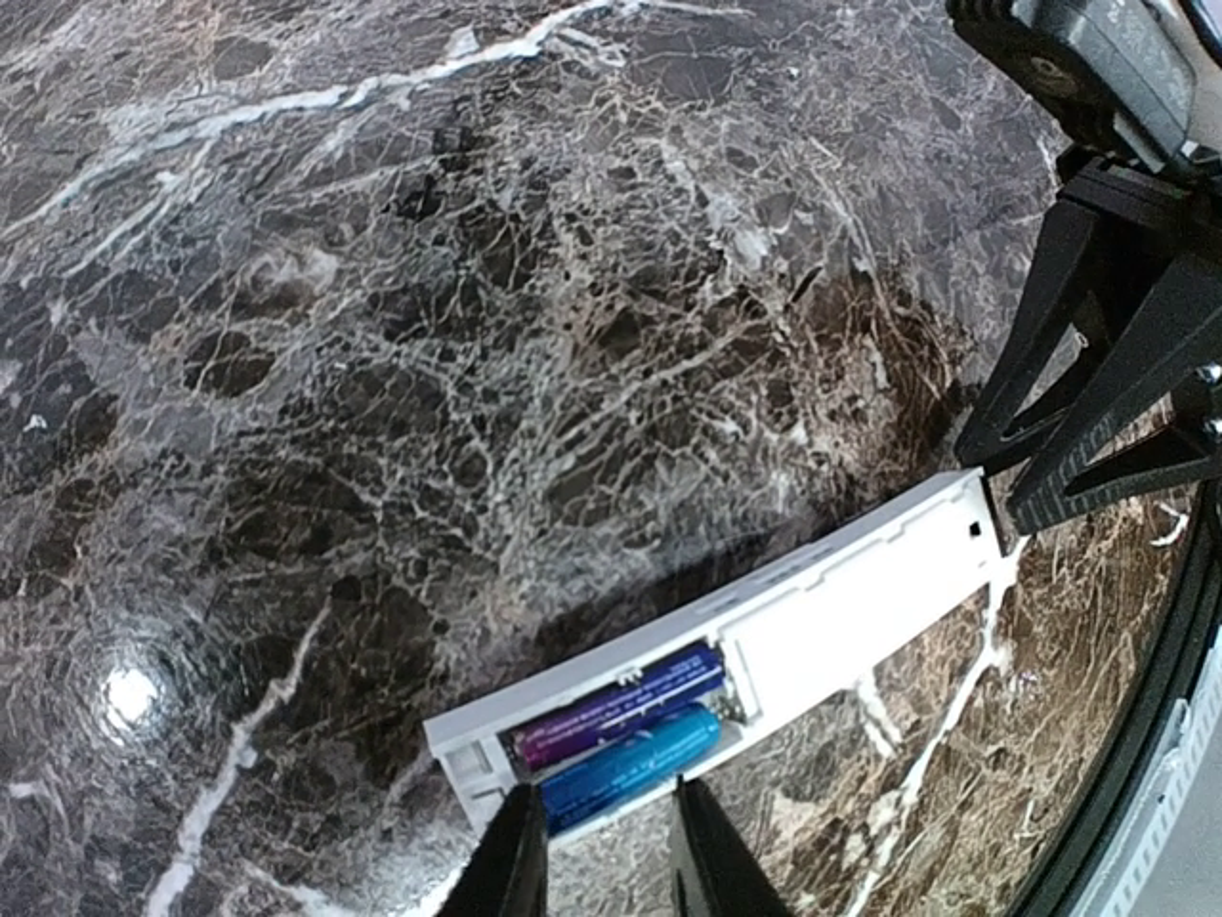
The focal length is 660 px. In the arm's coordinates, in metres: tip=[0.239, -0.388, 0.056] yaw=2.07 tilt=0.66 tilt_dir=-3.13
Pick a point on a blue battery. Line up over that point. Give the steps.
Blue battery: pixel (652, 755)
Spot straight below the gripper: (579, 779)
Error right in the image ≈ 0.014 m
Error up in the image ≈ 0.003 m
Image right, in the arm's axes = (cos(yaw), sin(yaw)) = (cos(2.07), sin(2.07)) = (-0.479, 0.878)
Image up, in the arm's axes = (-sin(yaw), cos(yaw)) = (-0.878, -0.479)
Move = error right × image right + error up × image up = 0.014 × (-0.479, 0.878) + 0.003 × (-0.878, -0.479) = (-0.009, 0.011) m
Target = tip + move = (0.239, -0.388) + (-0.009, 0.011) = (0.230, -0.377) m
Distance to move = √((-0.009)² + 0.011²) = 0.014 m
Lined up before moving (within 0.02 m)? 0.014 < 0.02, so yes
